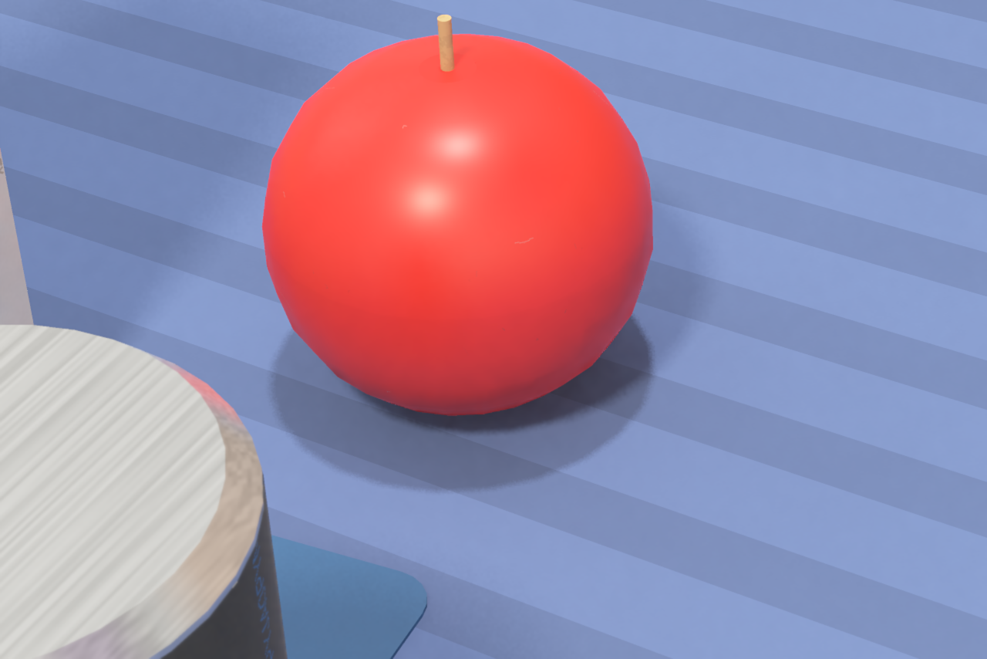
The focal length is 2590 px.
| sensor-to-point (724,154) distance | 56.1 centimetres |
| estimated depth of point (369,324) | 45.7 centimetres |
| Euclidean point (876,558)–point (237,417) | 16.9 centimetres |
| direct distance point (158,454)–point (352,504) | 16.6 centimetres |
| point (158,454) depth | 30.8 centimetres |
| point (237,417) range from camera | 31.9 centimetres |
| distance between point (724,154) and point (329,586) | 15.7 centimetres |
